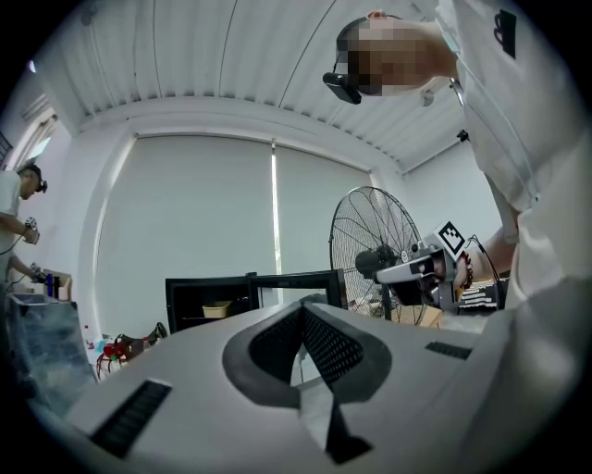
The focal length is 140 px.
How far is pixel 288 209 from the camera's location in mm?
1418

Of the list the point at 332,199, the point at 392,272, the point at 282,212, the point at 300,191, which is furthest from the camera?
the point at 332,199

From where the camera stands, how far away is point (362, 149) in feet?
6.420

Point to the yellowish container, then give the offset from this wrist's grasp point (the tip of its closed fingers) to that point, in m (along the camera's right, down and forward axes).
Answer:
(216, 310), offset (-0.351, 0.267, 0.389)

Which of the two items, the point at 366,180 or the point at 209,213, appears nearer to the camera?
the point at 209,213

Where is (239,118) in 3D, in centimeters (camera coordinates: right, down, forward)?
(-66.9, -132.0, 124.7)

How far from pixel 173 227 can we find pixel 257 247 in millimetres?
767

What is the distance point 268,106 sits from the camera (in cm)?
132.5

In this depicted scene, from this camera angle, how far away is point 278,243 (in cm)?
129.8

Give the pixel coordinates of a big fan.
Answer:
(376,255)

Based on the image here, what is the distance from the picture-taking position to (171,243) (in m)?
0.925

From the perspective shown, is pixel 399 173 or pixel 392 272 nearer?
pixel 392 272

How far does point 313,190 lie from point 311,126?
89.9 cm

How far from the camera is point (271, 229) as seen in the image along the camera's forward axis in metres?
1.304

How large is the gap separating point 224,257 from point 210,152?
112.9 cm

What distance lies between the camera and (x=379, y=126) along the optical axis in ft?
5.323

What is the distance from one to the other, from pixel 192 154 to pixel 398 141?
3.043 meters

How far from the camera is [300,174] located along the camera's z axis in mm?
1589

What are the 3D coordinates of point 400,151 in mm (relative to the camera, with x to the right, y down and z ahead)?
(1946, -1598, 2080)

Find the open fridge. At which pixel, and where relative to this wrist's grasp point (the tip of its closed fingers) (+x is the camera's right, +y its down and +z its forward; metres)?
[175,301], offset (-0.499, 0.213, 0.310)
